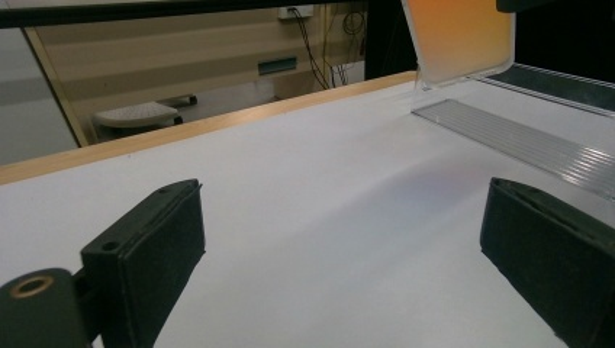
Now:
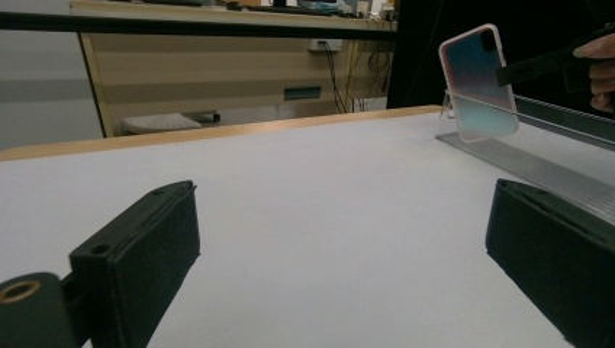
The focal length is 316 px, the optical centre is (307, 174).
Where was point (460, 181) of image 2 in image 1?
[437, 164]
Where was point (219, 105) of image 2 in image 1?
[193, 88]
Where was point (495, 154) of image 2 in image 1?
[474, 125]
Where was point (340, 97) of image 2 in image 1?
[317, 67]
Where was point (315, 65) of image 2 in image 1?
[287, 35]
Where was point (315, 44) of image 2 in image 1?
[284, 11]
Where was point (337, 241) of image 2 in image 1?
[303, 257]
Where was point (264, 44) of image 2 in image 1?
[230, 17]
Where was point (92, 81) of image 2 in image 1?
[48, 79]
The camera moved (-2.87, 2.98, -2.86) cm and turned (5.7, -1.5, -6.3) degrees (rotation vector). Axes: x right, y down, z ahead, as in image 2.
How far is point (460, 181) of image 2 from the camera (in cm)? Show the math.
Match in image 1: (437, 164)
Lens distortion: small
Without the rotation = (437, 164) rotated by (-5.7, 1.5, 6.3) degrees = (446, 211)
Shift in y = 211 - 181 = 30 px
Pixels from centre = 211 - 174 = 37 px
Depth = (focal length * move down - pixels from centre * move ahead) / shift = (316 * 2.98 - 37 * (-2.86)) / 30 = (941.68 - (-105.82)) / 30 = 1047.5 / 30 = 34.9 cm
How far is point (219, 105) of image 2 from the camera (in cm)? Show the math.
Match in image 1: (193, 88)
Lens distortion: small
Without the rotation = (193, 88) rotated by (-5.7, 1.5, 6.3) degrees = (213, 110)
Shift in x = 213 - 219 = -6 px, too small to triangulate
Depth by eye: about 144.6 cm
